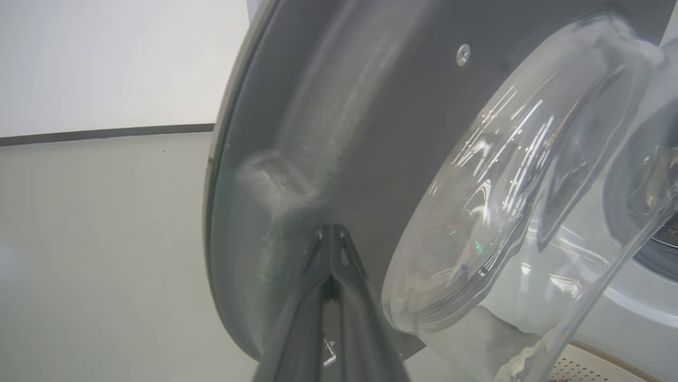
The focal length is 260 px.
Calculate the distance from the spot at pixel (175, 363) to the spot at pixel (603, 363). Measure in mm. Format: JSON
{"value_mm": 806}

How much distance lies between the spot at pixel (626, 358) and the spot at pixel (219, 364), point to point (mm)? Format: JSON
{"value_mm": 786}

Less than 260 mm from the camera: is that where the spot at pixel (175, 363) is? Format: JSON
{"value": false}

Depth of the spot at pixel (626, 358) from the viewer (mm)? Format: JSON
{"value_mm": 453}

